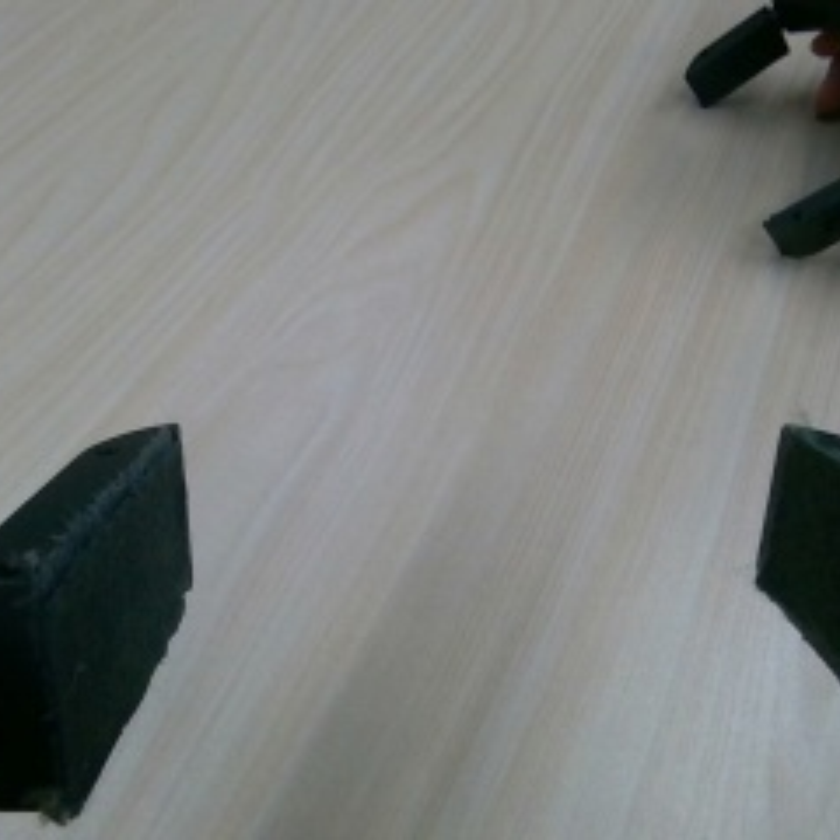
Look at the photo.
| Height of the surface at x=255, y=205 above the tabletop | 0.0 centimetres |
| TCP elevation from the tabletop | 10.7 centimetres |
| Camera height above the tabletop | 20.7 centimetres |
